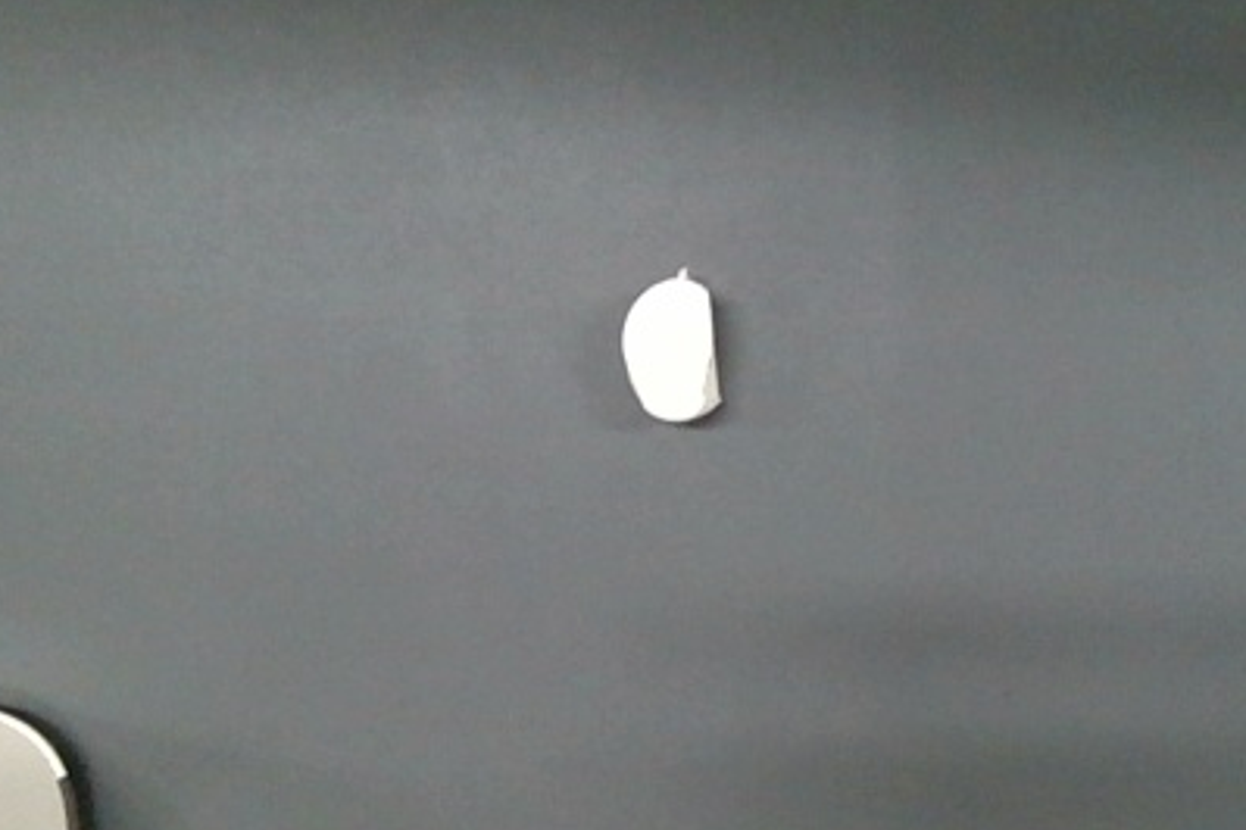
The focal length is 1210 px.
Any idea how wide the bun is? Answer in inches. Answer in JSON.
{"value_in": 1.7}
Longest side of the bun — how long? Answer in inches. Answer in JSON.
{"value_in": 2.6}
